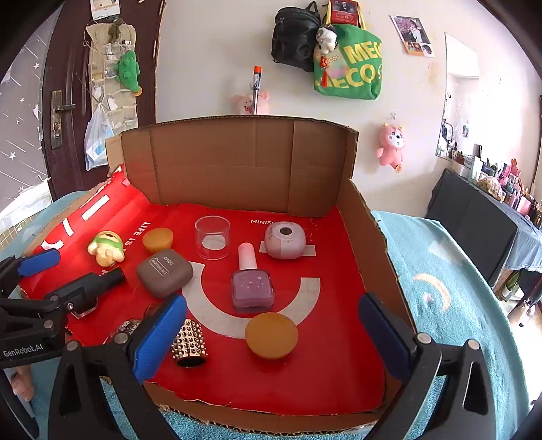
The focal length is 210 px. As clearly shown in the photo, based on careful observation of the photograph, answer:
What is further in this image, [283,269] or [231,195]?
[231,195]

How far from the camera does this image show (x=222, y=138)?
24.7 centimetres

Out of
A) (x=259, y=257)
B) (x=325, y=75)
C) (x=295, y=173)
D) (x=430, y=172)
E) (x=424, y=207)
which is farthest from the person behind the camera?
(x=424, y=207)

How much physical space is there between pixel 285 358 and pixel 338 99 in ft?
3.64

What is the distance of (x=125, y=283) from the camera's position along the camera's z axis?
172mm

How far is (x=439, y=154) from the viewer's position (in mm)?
861

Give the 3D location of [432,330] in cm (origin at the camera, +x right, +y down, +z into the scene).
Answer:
(16.0, 9.5, 14.5)

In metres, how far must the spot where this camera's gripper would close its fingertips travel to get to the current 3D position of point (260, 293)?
0.04

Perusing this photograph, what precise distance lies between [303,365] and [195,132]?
0.948 feet

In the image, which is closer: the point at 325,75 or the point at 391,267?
the point at 391,267

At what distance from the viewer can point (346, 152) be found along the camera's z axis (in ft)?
0.77

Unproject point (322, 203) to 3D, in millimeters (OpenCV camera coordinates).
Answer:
(71, -44, 283)

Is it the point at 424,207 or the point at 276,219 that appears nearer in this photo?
the point at 276,219

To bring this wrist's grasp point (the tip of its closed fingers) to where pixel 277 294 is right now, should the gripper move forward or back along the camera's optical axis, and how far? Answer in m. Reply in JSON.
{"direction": "forward", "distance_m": 0.055}

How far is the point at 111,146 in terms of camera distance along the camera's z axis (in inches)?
9.27

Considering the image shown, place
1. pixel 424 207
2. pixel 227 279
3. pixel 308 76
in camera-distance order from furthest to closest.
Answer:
pixel 424 207 → pixel 308 76 → pixel 227 279

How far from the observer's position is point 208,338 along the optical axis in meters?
0.14

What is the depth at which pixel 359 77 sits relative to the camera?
64.8 cm

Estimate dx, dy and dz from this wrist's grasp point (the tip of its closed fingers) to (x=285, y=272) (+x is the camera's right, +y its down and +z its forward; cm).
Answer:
(1.3, 0.2, 8.0)

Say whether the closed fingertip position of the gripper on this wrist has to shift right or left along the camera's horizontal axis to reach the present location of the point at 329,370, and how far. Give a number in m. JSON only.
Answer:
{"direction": "right", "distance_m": 0.040}

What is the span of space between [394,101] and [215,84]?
38.29 inches

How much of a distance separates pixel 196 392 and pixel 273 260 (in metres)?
0.15

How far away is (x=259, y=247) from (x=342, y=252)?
95 millimetres

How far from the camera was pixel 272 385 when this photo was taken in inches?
4.47

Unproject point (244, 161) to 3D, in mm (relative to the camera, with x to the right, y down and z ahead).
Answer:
(-36, -98, 263)

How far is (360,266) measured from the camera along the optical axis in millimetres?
172

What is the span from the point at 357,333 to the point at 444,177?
1.29 meters
